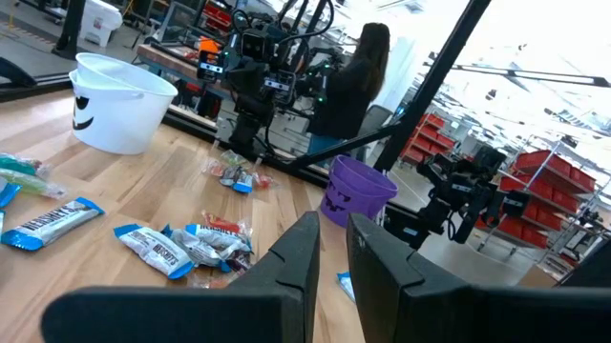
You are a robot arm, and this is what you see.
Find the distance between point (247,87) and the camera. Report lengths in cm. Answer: Maybe 54.8 cm.
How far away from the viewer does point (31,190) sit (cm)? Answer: It's about 33.5 cm away.
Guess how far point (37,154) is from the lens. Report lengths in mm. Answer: Somewhere near 394 mm.
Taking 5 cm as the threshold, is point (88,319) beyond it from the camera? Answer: no
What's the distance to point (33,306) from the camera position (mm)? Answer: About 233 mm.
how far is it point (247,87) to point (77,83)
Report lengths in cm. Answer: About 24.9 cm, straight-line.
